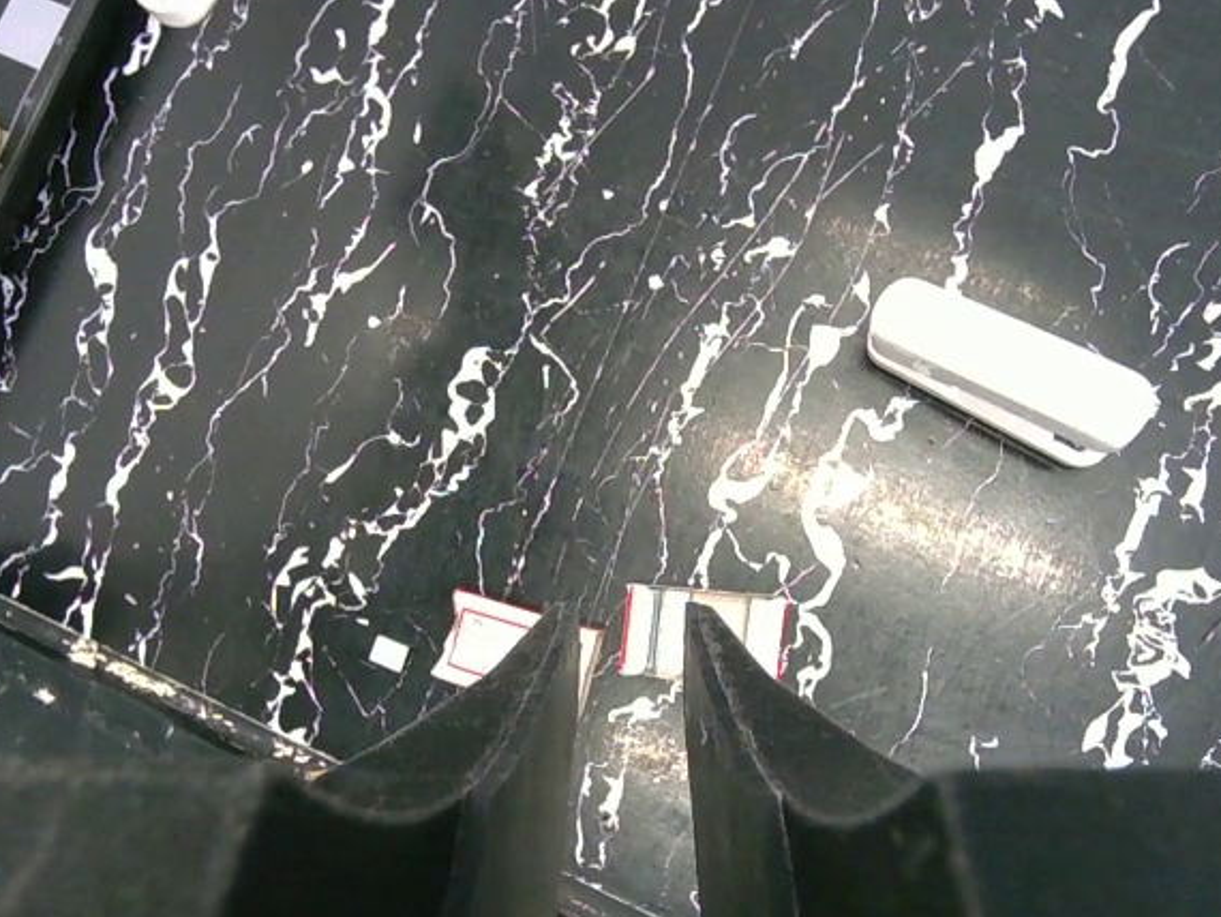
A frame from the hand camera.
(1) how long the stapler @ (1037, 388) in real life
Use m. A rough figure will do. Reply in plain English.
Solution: Based on the photo, the length of the stapler @ (1037, 388) is estimated at 0.10 metres.
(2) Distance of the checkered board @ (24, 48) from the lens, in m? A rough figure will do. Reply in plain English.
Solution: Looking through the camera, the checkered board @ (24, 48) is about 0.43 metres away.
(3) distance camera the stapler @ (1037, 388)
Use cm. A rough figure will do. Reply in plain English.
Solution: Seen from the camera, the stapler @ (1037, 388) lies at a depth of 30 centimetres.
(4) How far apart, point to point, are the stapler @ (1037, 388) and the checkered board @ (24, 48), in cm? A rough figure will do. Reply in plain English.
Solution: Going straight from the stapler @ (1037, 388) to the checkered board @ (24, 48) covers 51 centimetres.
